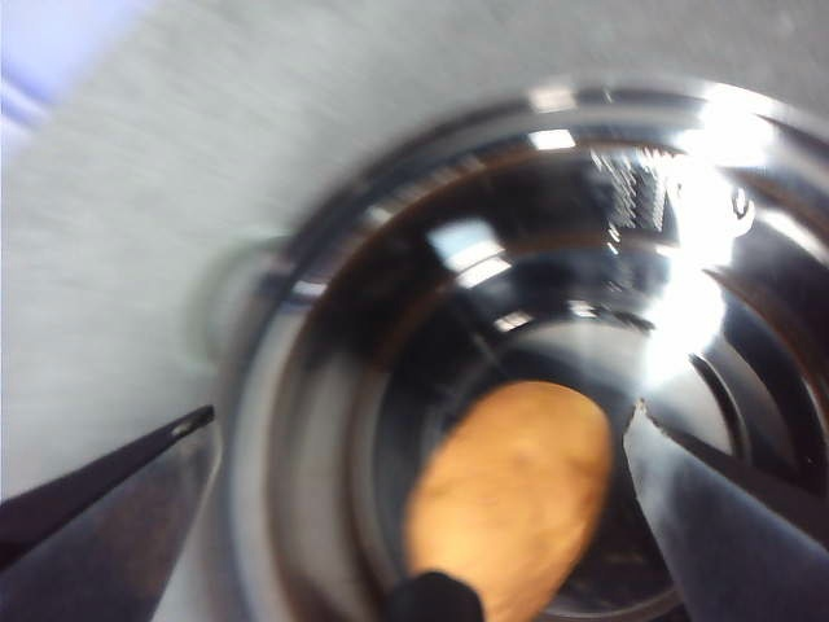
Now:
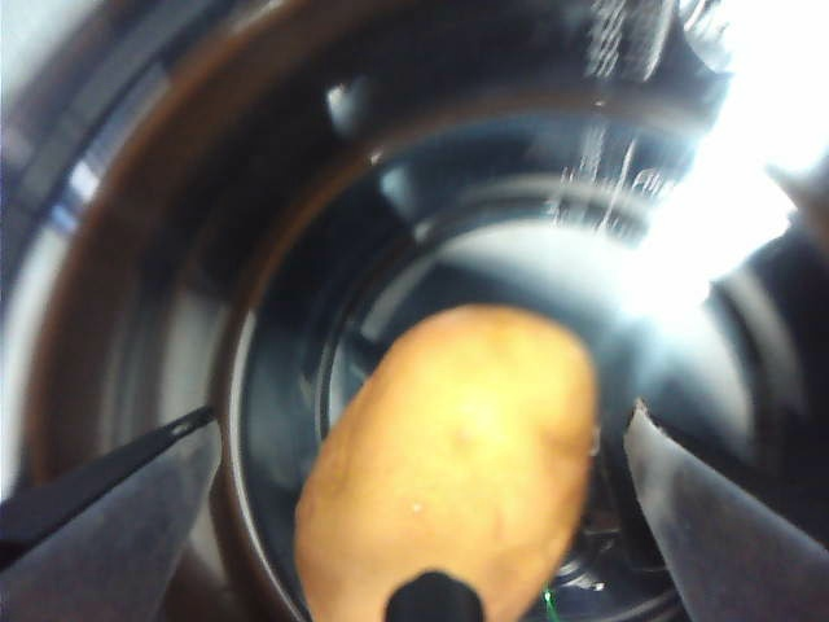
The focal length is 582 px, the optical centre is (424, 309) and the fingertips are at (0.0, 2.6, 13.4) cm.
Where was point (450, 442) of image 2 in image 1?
[511, 463]
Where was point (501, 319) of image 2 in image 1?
[548, 389]
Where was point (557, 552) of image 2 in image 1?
[578, 536]
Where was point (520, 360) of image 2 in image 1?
[558, 414]
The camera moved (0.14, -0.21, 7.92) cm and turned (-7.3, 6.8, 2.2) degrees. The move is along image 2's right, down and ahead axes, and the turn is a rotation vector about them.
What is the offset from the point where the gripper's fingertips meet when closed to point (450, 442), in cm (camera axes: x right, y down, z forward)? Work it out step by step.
Same point in image 1: (511, 463)
Lens distortion: small
Corrected for the turn = (511, 463) rotated by (7.3, -6.8, -2.2) degrees = (444, 383)
Disparity in y = 383 − 442 = -59 px
Pixels from centre = 383 − 309 = 74 px
Depth = (focal length × move down − pixels from centre × move ahead) / disparity = (582 × (-0.21) − 74 × 7.92) / (-59) = (-122.22 − 586.08) / (-59) = -708.3 / (-59) = 12.0 cm
Right of the camera = (x − centre x) × depth / focal length = (450 − 424) × 12.0 / 582 = 0.5 cm
Down from the camera = (y − centre y) × depth / focal length = (442 − 309) × 12.0 / 582 = 2.7 cm
From the fingertips = (right, down, depth) − fingertips = (0.5, 2.7, 12.0) − (0.0, 2.6, 13.4) = (0.5, 0.1, -1.4) cm
If I closed now, would that point be between the fingertips? yes
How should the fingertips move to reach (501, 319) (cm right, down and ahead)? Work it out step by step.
Same point in image 1: (548, 389)
Lens distortion: small, but there's too little parallax to triangulate reliably
Depth by eye ≈ 13.0 cm
Right of the camera = (x − centre x) × depth / focal length = (501 − 424) × 13.0 / 582 = 1.7 cm
Down from the camera = (y − centre y) × depth / focal length = (319 − 309) × 13.0 / 582 = 0.2 cm
From the fingertips = (right, down, depth) − fingertips = (1.7, 0.2, 13.0) − (0.0, 2.6, 13.4) = (1.7, -2.4, -0.4) cm
If I closed now, would that point be between the fingertips? no
